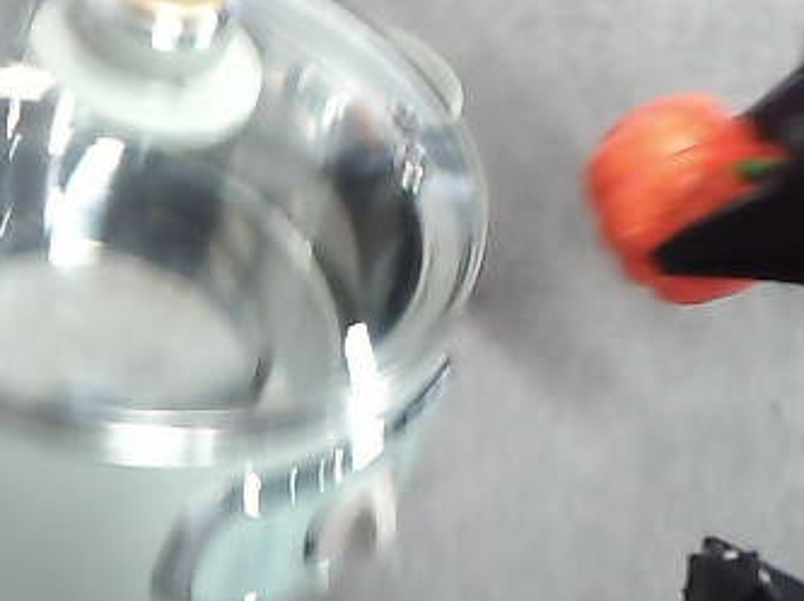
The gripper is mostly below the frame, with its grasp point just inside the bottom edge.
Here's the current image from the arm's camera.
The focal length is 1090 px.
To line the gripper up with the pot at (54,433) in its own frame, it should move 7 cm to the left and 5 cm down.
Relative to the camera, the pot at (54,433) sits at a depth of 29 cm.
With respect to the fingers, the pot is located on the left.
